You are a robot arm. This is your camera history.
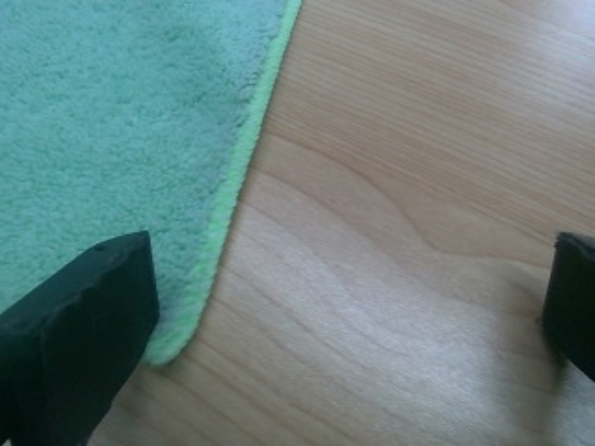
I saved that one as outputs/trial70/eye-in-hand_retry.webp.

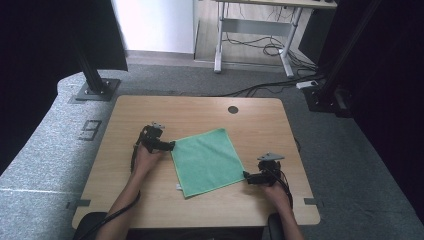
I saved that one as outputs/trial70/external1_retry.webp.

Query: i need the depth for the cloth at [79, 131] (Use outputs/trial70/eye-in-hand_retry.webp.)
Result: Somewhere near 11.1 cm.
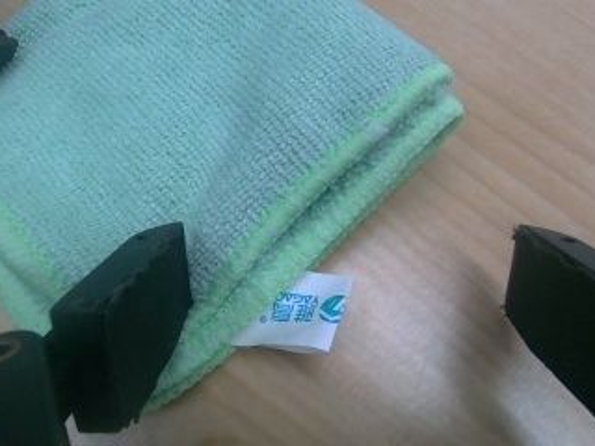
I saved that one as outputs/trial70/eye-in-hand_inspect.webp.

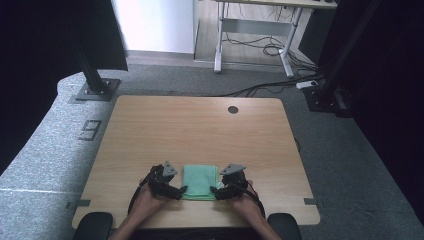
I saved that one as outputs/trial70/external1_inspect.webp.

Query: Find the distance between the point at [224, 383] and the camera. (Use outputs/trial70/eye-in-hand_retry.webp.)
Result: About 9.3 cm from the camera.
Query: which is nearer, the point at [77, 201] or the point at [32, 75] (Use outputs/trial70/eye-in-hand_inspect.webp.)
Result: the point at [77, 201]
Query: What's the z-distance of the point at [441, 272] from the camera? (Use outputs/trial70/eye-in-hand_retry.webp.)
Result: 10.2 cm, roughly.
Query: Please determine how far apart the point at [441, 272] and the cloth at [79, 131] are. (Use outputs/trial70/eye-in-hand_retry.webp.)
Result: Roughly 10.3 cm.
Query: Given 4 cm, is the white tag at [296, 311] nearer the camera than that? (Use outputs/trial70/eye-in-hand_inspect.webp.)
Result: No
